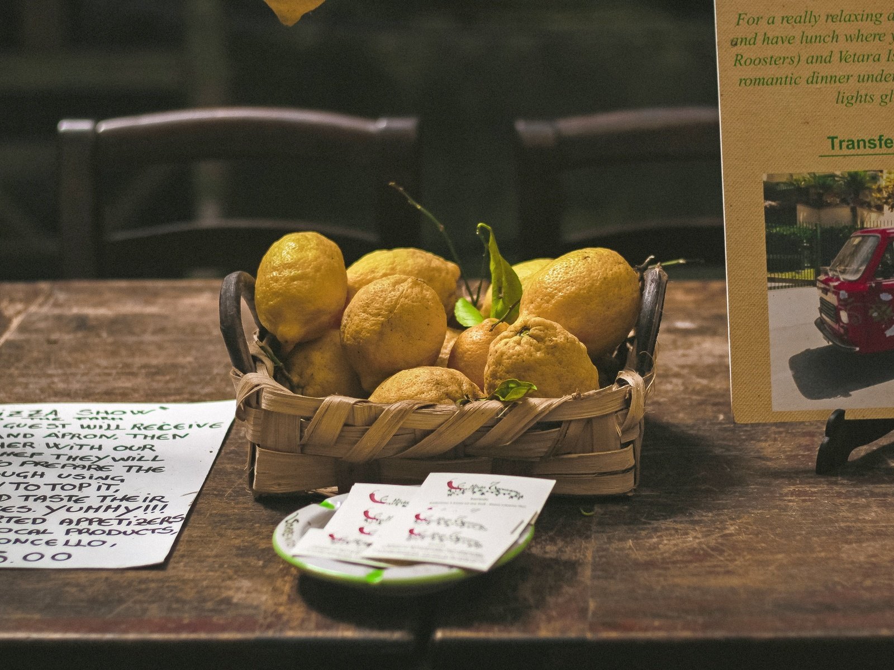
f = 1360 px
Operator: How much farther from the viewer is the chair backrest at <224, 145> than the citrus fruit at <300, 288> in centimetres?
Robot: 66.2 cm
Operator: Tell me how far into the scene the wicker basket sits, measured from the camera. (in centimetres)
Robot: 95.7 cm
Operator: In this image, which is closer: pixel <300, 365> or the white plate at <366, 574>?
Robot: the white plate at <366, 574>
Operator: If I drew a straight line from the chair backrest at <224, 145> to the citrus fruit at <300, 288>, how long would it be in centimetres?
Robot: 71.2 cm
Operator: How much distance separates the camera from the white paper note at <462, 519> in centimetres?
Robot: 90.4 cm
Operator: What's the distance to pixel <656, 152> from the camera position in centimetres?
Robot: 166.4 cm
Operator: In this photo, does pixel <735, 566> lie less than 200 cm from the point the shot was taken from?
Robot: yep
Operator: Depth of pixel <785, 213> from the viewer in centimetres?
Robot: 105.3 cm
